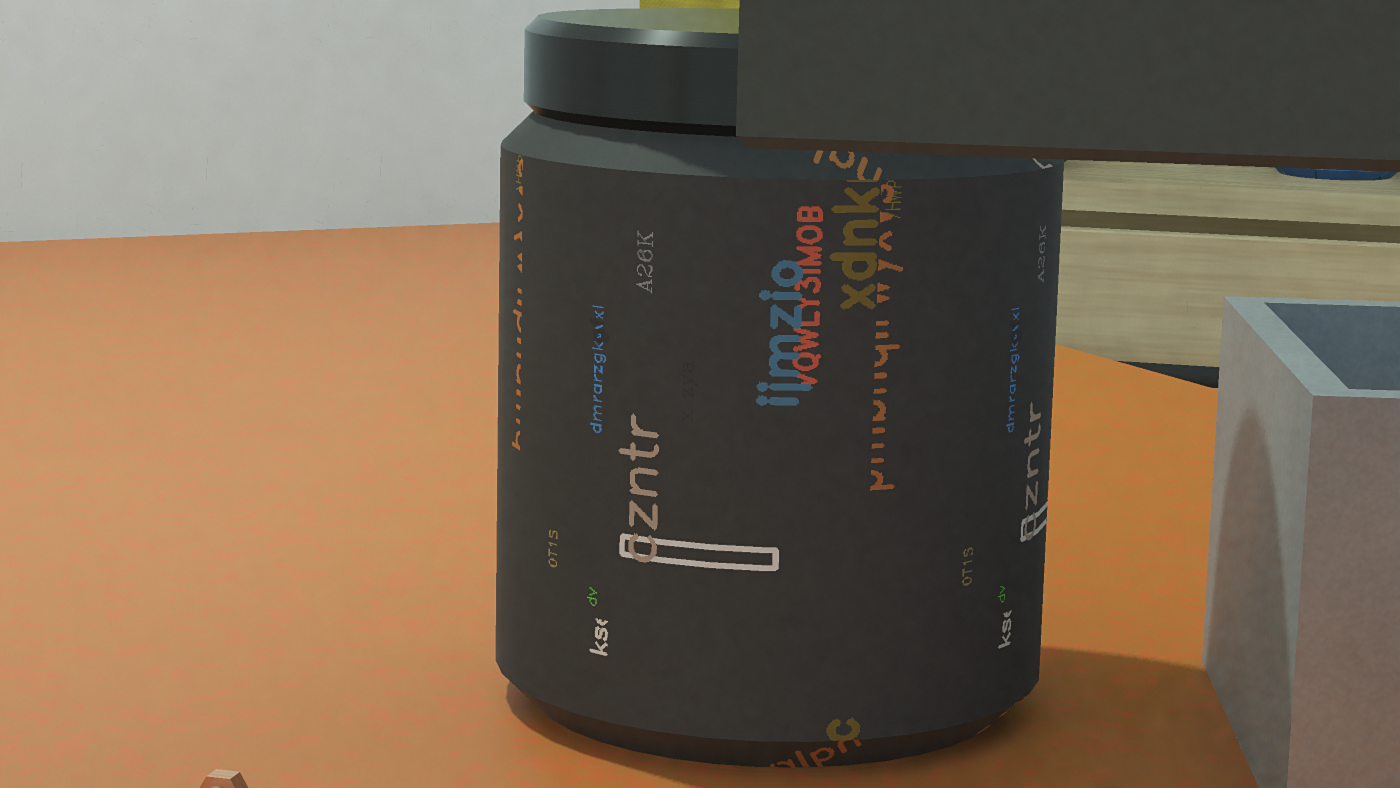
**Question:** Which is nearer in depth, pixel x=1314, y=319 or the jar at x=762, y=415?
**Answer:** the jar at x=762, y=415

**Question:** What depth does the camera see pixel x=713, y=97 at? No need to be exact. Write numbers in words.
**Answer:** thirty-nine centimetres

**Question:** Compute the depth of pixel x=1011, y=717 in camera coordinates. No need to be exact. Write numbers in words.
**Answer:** forty-four centimetres

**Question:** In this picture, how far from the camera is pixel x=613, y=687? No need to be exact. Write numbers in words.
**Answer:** forty-one centimetres

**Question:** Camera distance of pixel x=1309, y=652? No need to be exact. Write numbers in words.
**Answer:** thirty-eight centimetres

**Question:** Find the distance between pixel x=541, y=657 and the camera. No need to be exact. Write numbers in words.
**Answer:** forty-two centimetres

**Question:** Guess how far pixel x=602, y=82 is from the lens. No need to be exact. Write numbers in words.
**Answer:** forty centimetres

